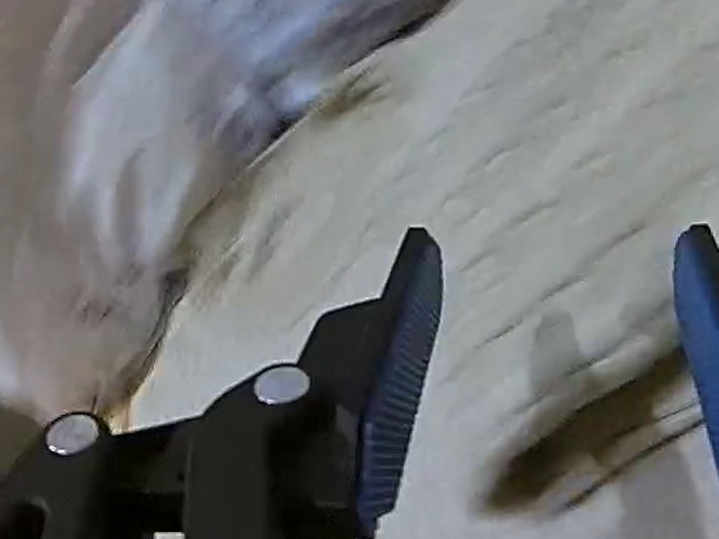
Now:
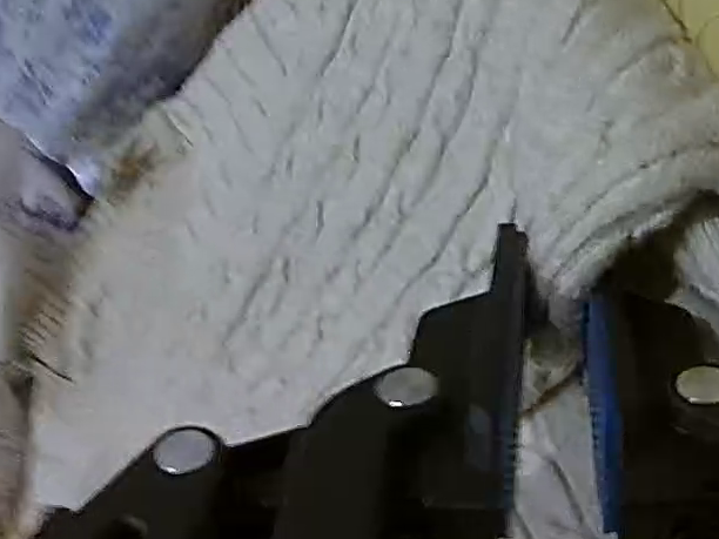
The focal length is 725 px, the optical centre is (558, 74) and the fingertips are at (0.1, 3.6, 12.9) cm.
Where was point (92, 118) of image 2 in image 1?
[320, 46]
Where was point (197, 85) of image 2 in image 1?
[433, 31]
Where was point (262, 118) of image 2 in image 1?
[496, 67]
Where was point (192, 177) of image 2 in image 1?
[407, 114]
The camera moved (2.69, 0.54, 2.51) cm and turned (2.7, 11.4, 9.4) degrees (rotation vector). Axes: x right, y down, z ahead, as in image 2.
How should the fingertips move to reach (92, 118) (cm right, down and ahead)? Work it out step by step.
In image 1: (320, 46)
Lens distortion: too large to triangulate
Depth ≈ 23.5 cm
Right of the camera ≈ -17.8 cm
Down from the camera ≈ 1.7 cm
From the fingertips = (right, down, depth) − fingertips = (-17.8, 1.7, 23.5) − (0.1, 3.6, 12.9) = (-17.9, -1.9, 10.6) cm
Between the fingers? no
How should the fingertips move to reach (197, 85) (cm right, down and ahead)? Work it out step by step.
In image 1: (433, 31)
Lens distortion: too large to triangulate
Depth ≈ 23.4 cm
Right of the camera ≈ -12.8 cm
Down from the camera ≈ 0.4 cm
From the fingertips = (right, down, depth) − fingertips = (-12.8, 0.4, 23.4) − (0.1, 3.6, 12.9) = (-12.9, -3.2, 10.5) cm
Between the fingers? no
